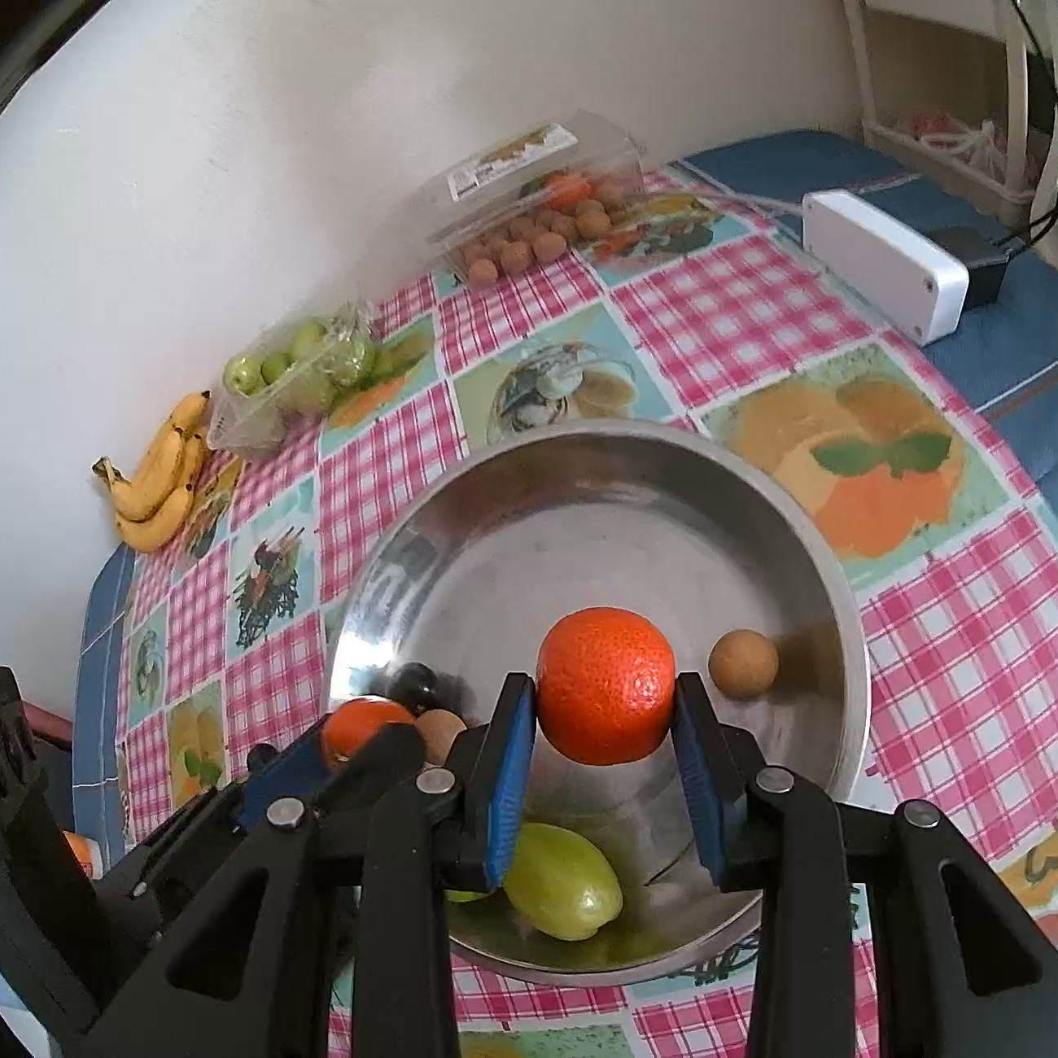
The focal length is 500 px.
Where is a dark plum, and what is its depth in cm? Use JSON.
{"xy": [415, 684], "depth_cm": 20.7}
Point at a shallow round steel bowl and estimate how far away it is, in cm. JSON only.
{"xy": [845, 652], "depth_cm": 14.6}
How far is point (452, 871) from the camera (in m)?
0.07
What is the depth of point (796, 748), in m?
0.16
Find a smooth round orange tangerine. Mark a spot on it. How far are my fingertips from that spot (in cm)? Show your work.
Where the fingertips would meet: pixel (601, 697), depth: about 12.9 cm
Smooth round orange tangerine: pixel (605, 686), depth: about 10.7 cm
Ahead = object depth - fingertip depth = 10.7 - 12.9 = -2.2 cm
Right of the fingertips: about 0.1 cm
Down from the fingertips: about -0.9 cm
Total distance = sqrt(ahead^2 + right^2 + down^2) = sqrt((-2.2)^2 + 0.1^2 + (-0.9)^2) = 2.4 cm
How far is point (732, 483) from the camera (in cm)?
18.8
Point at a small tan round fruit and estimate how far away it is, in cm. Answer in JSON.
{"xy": [743, 664], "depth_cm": 16.7}
